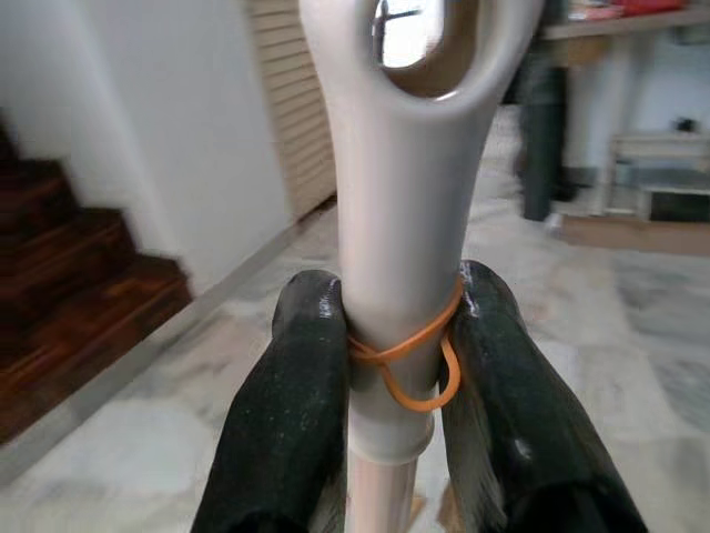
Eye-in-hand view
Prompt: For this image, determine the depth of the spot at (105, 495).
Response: 965 mm

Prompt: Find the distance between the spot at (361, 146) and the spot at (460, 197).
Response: 17 mm

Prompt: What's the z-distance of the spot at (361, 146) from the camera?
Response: 62 mm

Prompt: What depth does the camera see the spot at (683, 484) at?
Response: 853 mm

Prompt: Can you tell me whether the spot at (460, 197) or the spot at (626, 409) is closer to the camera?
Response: the spot at (460, 197)

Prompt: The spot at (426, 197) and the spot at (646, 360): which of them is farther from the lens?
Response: the spot at (646, 360)

